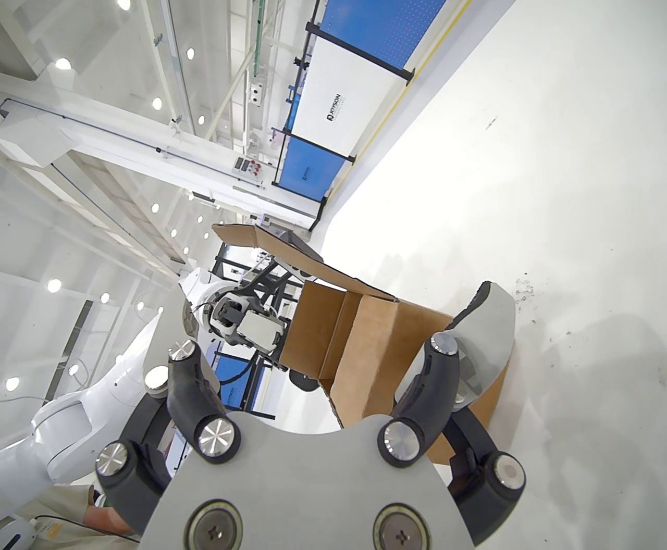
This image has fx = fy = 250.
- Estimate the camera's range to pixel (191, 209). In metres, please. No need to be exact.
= 5.0
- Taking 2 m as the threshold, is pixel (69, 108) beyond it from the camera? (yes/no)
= Yes.
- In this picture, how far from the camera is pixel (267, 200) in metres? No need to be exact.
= 3.7
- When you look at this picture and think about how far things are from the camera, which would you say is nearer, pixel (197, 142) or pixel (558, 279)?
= pixel (558, 279)
